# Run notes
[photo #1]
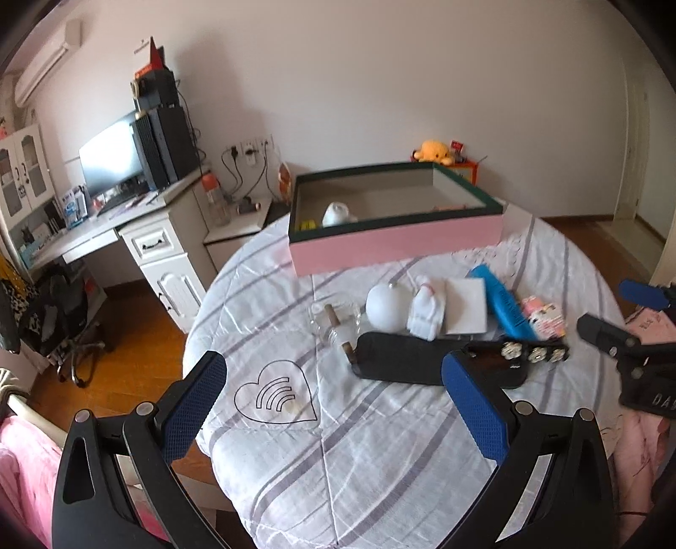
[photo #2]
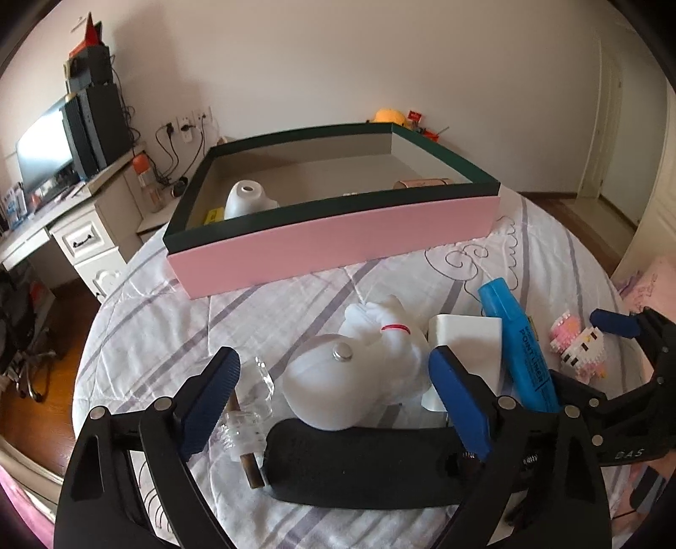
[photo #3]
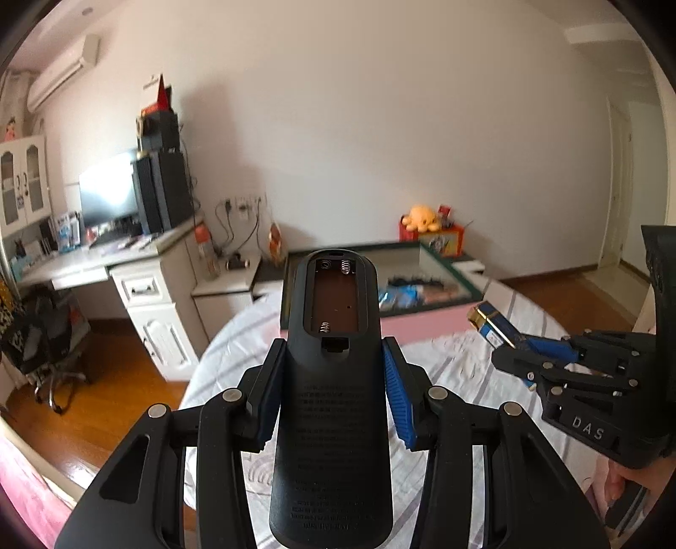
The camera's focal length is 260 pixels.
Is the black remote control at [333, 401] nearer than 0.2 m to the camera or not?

Yep.

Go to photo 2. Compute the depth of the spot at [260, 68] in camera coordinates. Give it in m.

0.834 m.

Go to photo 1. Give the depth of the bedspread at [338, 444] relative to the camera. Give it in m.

0.151 m.

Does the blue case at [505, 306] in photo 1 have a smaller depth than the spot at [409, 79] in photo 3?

Yep.

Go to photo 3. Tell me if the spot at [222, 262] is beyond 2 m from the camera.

Nope.

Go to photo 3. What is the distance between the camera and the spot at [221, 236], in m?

1.337 m.

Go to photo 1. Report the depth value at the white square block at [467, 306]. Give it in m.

0.199 m.

